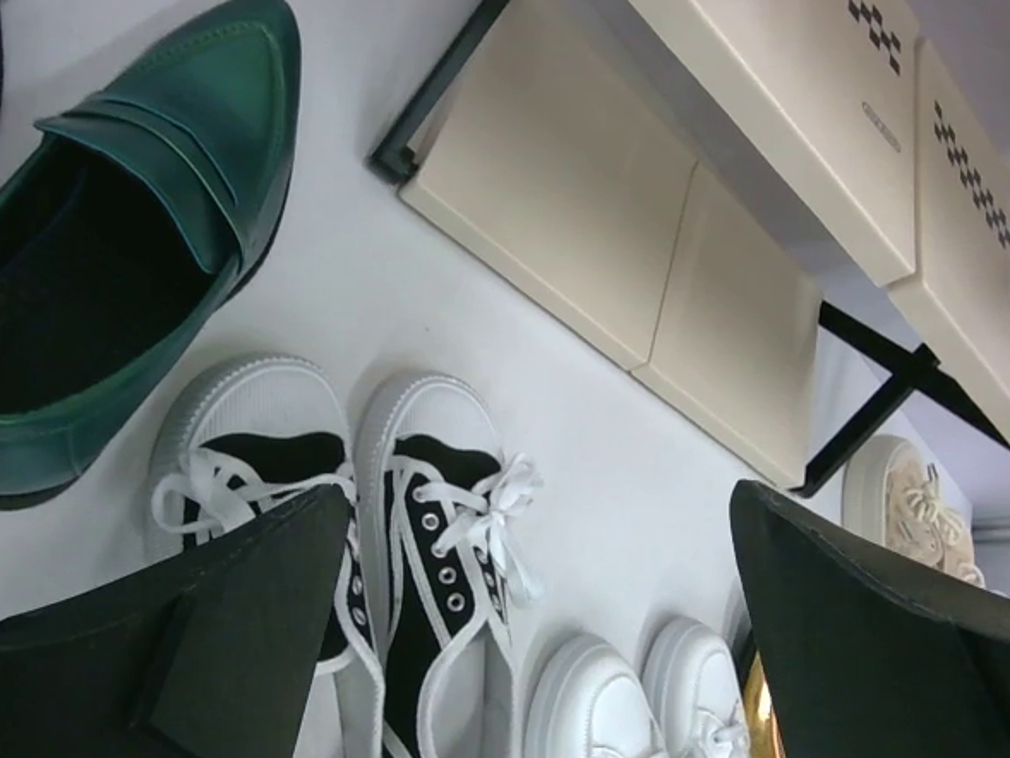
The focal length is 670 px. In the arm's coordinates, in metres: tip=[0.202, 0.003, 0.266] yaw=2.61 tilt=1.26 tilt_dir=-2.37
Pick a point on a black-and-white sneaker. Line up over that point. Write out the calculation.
Black-and-white sneaker: pixel (444, 493)
Where the gripper would land: (223, 563)
Error right in the picture ≈ 0.088 m
Error up in the picture ≈ 0.037 m
Picture right, in the arm's axes = (cos(yaw), sin(yaw)) = (cos(2.61), sin(2.61)) = (-0.862, 0.507)
Picture up, in the arm's axes = (-sin(yaw), cos(yaw)) = (-0.507, -0.862)
Move = error right · picture right + error up · picture up = 0.088 · (-0.862, 0.507) + 0.037 · (-0.507, -0.862) = (-0.095, 0.013) m
Target = tip + move = (0.202, 0.003) + (-0.095, 0.013) = (0.107, 0.016) m
Distance to move = √((-0.095)² + 0.013²) = 0.096 m
Lined up already (within 0.02 m)? 0.096 ≥ 0.02, so no
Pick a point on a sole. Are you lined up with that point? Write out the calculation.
Sole: pixel (566, 659)
Where the gripper would land: (223, 563)
Error right in the picture ≈ 0.209 m
Error up in the picture ≈ -0.052 m
Picture right, in the arm's axes = (cos(yaw), sin(yaw)) = (cos(2.61), sin(2.61)) = (-0.862, 0.507)
Picture up, in the arm's axes = (-sin(yaw), cos(yaw)) = (-0.507, -0.862)
Move = error right · picture right + error up · picture up = 0.209 · (-0.862, 0.507) + (-0.052) · (-0.507, -0.862) = (-0.154, 0.151) m
Target = tip + move = (0.202, 0.003) + (-0.154, 0.151) = (0.048, 0.154) m
Distance to move = √((-0.154)² + 0.151²) = 0.216 m
Lined up (within 0.02 m)? 0.216 ≥ 0.02, so no
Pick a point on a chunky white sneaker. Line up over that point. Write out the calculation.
Chunky white sneaker: pixel (691, 686)
Where the gripper would land: (223, 563)
Error right in the picture ≈ 0.313 m
Error up in the picture ≈ -0.073 m
Picture right, in the arm's axes = (cos(yaw), sin(yaw)) = (cos(2.61), sin(2.61)) = (-0.862, 0.507)
Picture up, in the arm's axes = (-sin(yaw), cos(yaw)) = (-0.507, -0.862)
Move = error right · picture right + error up · picture up = 0.313 · (-0.862, 0.507) + (-0.073) · (-0.507, -0.862) = (-0.233, 0.222) m
Target = tip + move = (0.202, 0.003) + (-0.233, 0.222) = (-0.031, 0.225) m
Distance to move = √((-0.233)² + 0.222²) = 0.322 m
Lined up already (within 0.02 m)? 0.322 ≥ 0.02, so no
